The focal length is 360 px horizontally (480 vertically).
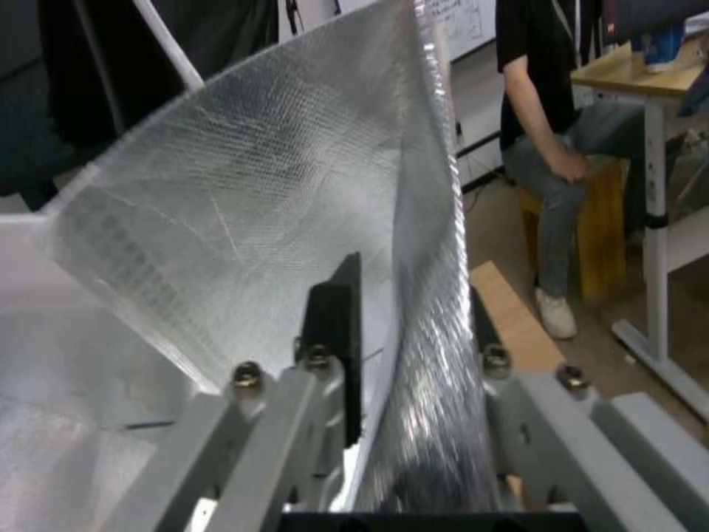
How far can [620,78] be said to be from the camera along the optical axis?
3.113ft

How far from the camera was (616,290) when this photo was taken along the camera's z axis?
1512 millimetres

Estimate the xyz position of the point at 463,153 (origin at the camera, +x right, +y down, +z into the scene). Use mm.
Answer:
(790, -626, 2593)

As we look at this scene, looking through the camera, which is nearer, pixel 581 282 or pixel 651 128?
pixel 651 128

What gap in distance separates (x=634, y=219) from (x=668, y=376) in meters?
0.627

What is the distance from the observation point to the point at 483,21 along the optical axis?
205.9 centimetres

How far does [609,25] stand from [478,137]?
179.6 cm

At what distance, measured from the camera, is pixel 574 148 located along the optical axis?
4.874ft

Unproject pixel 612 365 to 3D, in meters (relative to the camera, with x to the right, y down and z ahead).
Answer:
(0.930, 0.262, 1.276)

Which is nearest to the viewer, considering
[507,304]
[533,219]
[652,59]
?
[507,304]

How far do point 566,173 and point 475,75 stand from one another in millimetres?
1447

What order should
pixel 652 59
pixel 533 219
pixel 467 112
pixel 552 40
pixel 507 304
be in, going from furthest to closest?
1. pixel 467 112
2. pixel 533 219
3. pixel 552 40
4. pixel 652 59
5. pixel 507 304

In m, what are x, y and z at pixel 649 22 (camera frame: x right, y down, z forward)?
(0.686, -0.430, 0.822)

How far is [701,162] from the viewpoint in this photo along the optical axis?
1526mm

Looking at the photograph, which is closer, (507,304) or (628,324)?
(507,304)

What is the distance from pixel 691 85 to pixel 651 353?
29.76 inches

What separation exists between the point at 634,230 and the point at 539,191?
22.72 inches

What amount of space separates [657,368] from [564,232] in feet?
1.444

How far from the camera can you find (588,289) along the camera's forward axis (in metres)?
1.526

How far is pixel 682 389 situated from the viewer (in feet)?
3.575

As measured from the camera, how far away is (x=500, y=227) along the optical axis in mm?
2210

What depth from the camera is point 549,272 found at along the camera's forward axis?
56.52 inches

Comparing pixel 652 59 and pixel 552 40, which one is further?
pixel 552 40
